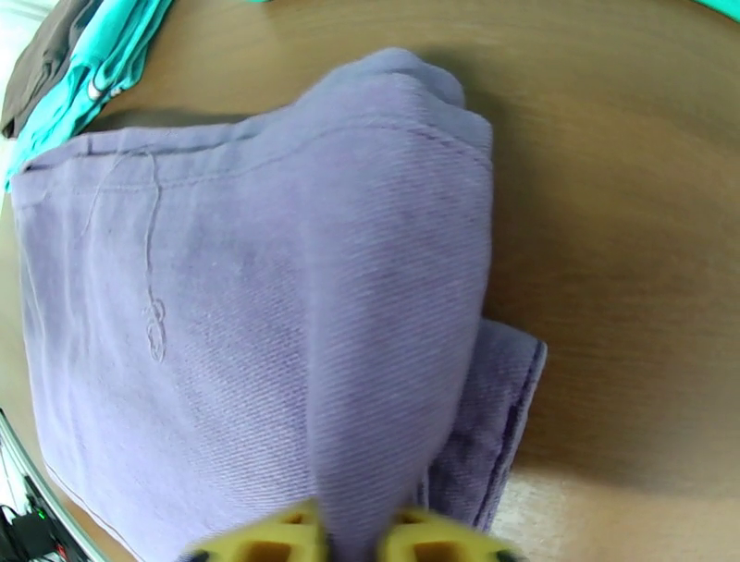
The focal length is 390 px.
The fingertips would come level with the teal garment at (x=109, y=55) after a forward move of 16.9 cm.
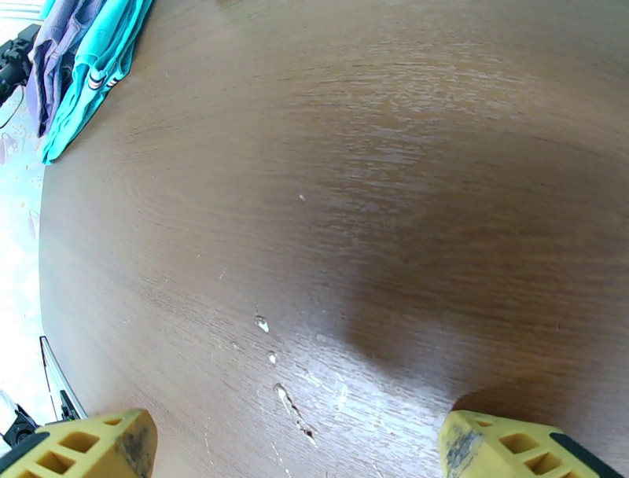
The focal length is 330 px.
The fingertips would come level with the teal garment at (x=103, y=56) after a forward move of 18.3 cm.
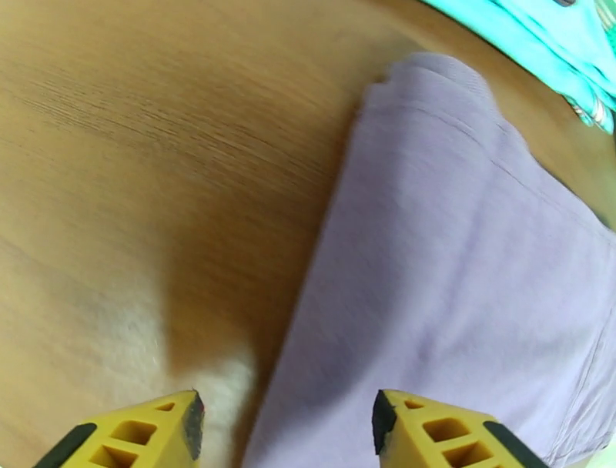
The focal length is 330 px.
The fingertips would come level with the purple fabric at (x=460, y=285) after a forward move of 4.4 cm.
